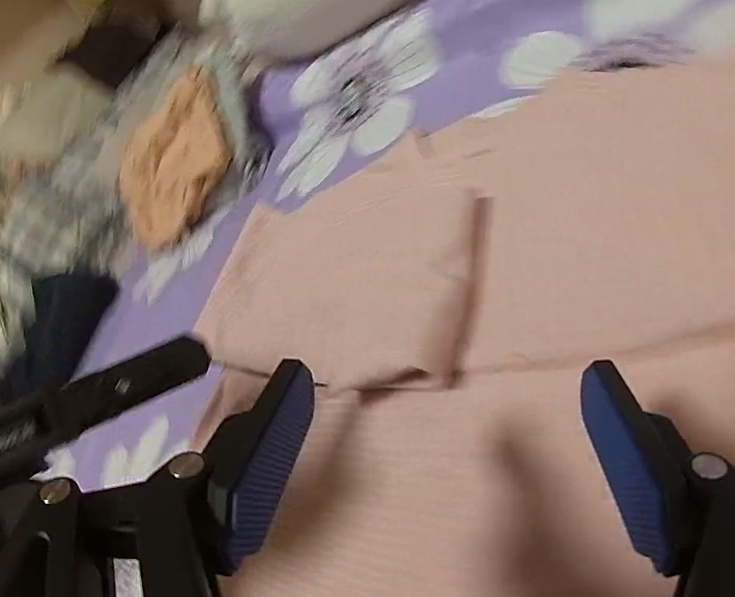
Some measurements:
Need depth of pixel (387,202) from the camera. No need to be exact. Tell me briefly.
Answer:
Roughly 34 cm.
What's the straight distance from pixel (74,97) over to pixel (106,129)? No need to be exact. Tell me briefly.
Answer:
Around 27 cm, point to point.
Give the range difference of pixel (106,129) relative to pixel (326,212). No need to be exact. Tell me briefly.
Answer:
By about 70 cm.
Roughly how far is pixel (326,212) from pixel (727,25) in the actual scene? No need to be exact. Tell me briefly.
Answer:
Roughly 33 cm.
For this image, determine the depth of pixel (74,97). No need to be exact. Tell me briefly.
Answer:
Somewhere near 119 cm.
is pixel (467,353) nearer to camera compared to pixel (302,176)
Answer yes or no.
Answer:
yes
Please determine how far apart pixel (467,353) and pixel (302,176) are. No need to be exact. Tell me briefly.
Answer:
About 32 cm.
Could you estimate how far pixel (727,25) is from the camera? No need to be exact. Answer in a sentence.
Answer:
It's 21 cm away.
